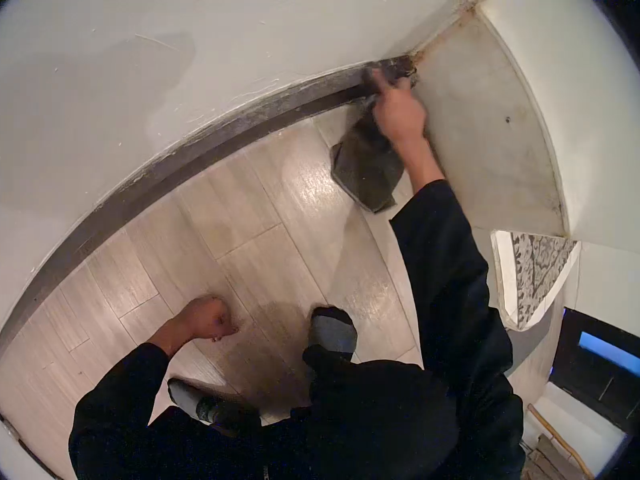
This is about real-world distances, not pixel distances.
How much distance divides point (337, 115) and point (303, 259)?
0.30 m

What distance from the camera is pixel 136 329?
0.42 metres

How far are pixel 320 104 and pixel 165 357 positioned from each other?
1.764 ft

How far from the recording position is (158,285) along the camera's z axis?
0.42m

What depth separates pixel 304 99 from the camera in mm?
371

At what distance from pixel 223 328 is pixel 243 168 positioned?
0.32 meters

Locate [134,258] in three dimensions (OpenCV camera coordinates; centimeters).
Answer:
(-37.7, 3.8, 40.0)

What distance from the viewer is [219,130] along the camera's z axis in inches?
13.69

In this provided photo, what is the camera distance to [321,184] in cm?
47.4

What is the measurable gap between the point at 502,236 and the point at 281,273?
525 mm

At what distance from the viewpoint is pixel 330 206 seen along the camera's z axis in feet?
1.58

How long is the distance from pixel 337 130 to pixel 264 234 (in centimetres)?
25.4

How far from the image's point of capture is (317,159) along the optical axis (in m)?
0.47

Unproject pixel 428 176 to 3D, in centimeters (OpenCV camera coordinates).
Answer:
(16.2, -9.3, 33.0)

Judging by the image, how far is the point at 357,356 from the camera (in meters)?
0.53

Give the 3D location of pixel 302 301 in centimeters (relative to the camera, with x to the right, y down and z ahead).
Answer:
(-3.4, 12.6, 49.3)

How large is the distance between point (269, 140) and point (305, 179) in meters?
0.10

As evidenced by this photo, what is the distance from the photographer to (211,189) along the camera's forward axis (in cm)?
42.5
